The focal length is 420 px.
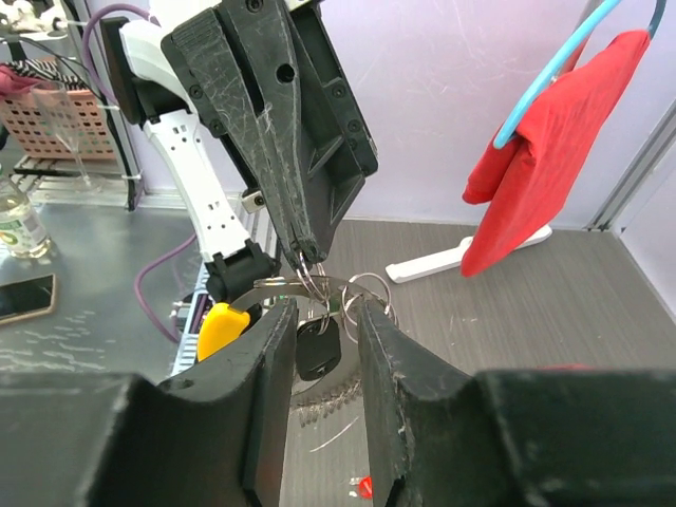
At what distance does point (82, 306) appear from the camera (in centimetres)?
65.4

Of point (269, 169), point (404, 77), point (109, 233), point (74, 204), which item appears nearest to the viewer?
point (269, 169)

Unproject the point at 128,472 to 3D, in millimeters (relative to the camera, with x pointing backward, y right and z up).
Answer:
(-35, -17, -18)

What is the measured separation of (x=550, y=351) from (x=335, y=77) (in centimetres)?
62.4

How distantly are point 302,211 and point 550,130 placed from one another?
39.2 cm

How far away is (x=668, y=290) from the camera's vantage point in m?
0.761

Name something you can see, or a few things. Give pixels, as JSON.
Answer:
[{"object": "keyring", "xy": [308, 277]}, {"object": "black-headed key", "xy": [318, 352]}, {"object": "yellow-headed key", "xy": [219, 329]}]

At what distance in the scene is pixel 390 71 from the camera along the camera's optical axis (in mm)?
698

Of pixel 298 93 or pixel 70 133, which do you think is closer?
pixel 298 93

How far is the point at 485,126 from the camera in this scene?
770 mm

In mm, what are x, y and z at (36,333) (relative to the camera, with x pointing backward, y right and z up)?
(-615, -443, -113)

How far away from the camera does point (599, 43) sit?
2.178 ft

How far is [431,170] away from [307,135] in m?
0.687

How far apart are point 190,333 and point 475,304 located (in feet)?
1.563

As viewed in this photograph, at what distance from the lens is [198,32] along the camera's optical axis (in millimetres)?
175

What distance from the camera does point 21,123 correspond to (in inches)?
32.97

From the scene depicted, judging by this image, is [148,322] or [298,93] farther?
[148,322]

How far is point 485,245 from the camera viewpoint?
1.781 ft
